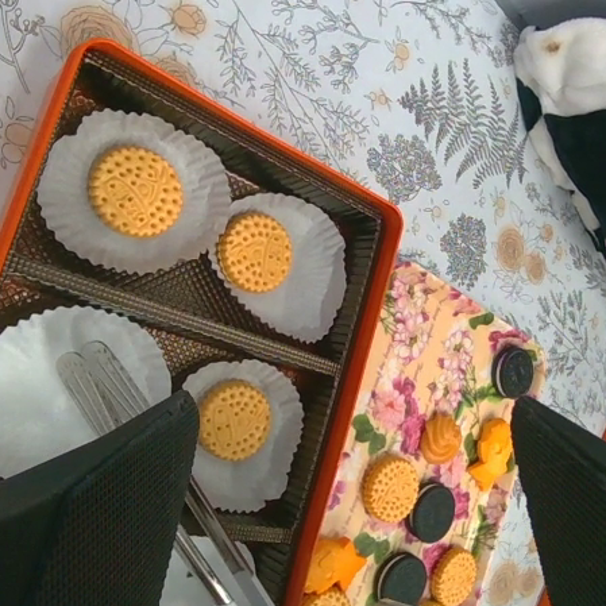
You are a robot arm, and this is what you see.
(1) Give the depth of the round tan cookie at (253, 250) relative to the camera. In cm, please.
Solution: 35.1
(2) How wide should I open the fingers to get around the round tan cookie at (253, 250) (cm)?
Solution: 4.6
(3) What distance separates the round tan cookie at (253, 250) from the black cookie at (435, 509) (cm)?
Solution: 25.0
